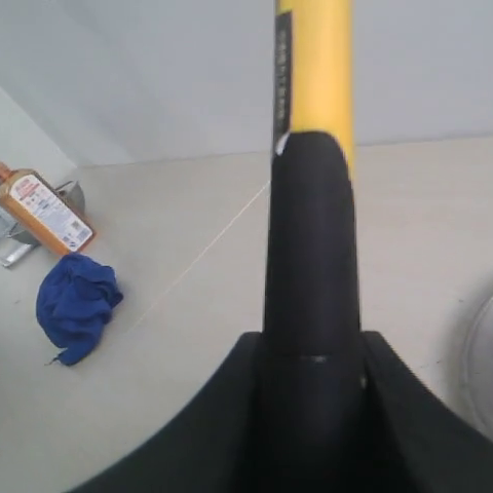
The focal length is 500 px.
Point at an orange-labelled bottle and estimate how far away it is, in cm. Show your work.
Pixel: (41, 210)
Edges: (13, 216), (46, 181)
Size in the image = sqrt((46 - 13)**2 + (216 - 181)**2) = 48 px
True size ~ 9.7 cm
Depth = focal length * true size / size in the image = 500 * 9.7 / 48 = 101.0 cm
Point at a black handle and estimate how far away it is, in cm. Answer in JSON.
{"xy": [313, 256], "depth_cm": 9.5}
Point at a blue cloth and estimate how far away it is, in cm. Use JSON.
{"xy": [76, 298], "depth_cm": 77.1}
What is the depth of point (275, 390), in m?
0.086
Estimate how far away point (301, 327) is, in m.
0.090
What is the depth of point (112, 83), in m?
1.147
